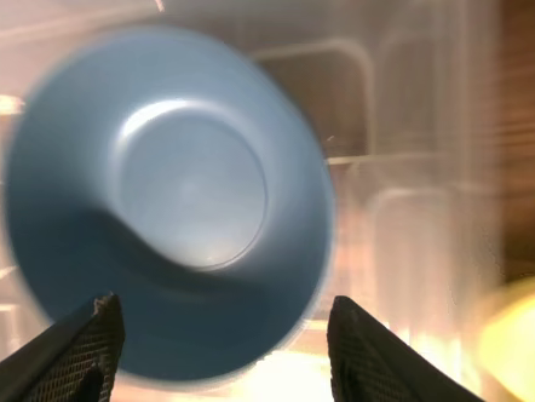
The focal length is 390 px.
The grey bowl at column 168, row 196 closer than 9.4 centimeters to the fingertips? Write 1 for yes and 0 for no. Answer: 0
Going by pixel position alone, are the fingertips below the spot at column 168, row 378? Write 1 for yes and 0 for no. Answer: 0
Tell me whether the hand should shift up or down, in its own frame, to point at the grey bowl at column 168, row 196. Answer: down
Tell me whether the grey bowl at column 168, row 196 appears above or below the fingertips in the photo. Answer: above
